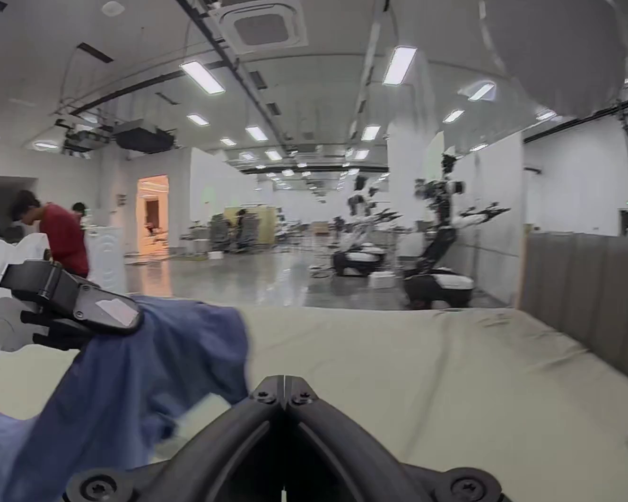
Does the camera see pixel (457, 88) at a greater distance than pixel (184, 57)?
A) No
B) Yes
B
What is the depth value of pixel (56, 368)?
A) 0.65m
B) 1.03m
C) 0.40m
C
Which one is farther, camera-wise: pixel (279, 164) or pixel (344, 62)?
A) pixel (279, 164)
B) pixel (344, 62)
A
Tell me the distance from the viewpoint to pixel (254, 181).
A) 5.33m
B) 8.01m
B
